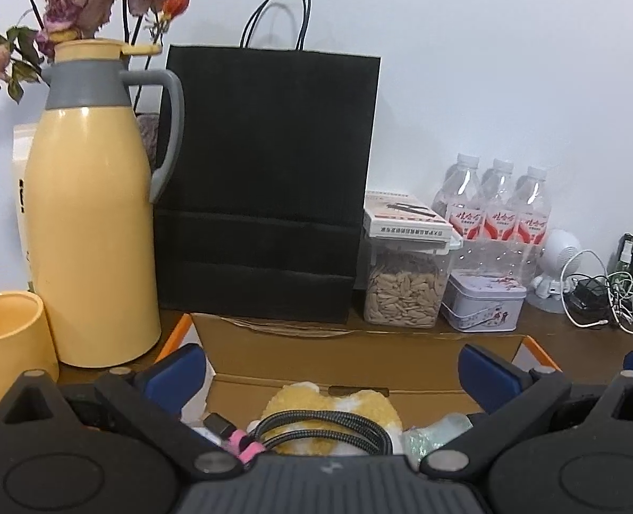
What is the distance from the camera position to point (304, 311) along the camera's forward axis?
0.496 meters

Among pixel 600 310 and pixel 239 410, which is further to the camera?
pixel 600 310

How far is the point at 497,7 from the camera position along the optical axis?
1.578 feet

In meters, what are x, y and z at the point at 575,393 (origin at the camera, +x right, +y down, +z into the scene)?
(0.064, 0.035, 0.080)

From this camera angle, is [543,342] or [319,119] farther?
[543,342]

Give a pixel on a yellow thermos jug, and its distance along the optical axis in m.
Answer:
(91, 233), 0.312 m

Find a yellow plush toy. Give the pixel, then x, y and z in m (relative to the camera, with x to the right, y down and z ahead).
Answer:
(339, 404), at (0.016, 0.105, 0.270)

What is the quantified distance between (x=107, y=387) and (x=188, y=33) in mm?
546

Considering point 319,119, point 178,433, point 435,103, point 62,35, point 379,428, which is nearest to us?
point 178,433

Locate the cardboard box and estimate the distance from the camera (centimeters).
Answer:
[357,351], 35.4 centimeters

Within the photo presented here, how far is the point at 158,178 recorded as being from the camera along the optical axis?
0.341 meters

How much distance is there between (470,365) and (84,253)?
324mm

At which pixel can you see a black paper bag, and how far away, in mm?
[267,180], 452 mm

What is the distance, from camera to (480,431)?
68mm

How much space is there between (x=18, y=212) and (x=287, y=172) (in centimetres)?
33.5

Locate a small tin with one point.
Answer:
[484,309]

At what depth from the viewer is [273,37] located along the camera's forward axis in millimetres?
493

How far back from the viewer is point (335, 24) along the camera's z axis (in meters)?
0.490

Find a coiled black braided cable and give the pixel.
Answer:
[330,431]

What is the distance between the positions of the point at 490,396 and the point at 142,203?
337 mm

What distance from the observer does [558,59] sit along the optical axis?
0.508m

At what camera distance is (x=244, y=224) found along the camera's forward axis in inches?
18.34

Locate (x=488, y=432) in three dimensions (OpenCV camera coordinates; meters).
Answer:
(0.033, 0.035, 0.067)
